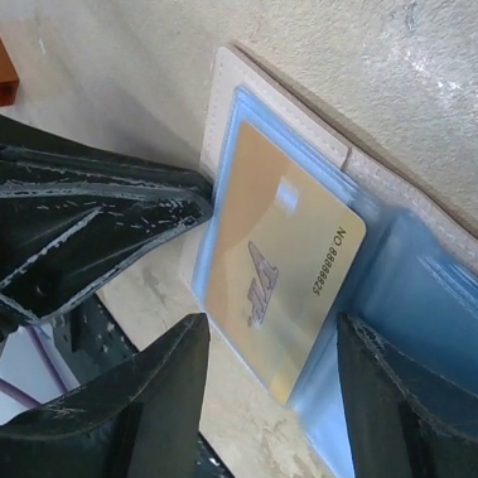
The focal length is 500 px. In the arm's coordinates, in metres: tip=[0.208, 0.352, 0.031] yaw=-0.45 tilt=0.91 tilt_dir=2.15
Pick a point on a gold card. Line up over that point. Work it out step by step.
Gold card: pixel (288, 239)
Where the gripper would land: (294, 312)
Error right in the image ~ -0.003 m
Error up in the image ~ 0.024 m
Image right, in the arm's axes = (cos(yaw), sin(yaw)) = (cos(-0.45), sin(-0.45)) = (0.900, -0.435)
Image up, in the arm's axes = (-sin(yaw), cos(yaw)) = (0.435, 0.900)
Move = error right * image right + error up * image up = -0.003 * (0.900, -0.435) + 0.024 * (0.435, 0.900) = (0.008, 0.023) m
Target = tip + move = (0.208, 0.352) + (0.008, 0.023) = (0.216, 0.375) m
Distance to move = sqrt(0.008**2 + 0.023**2) = 0.024 m
Lined up to begin with (within 0.02 m)? 0.024 >= 0.02, so no
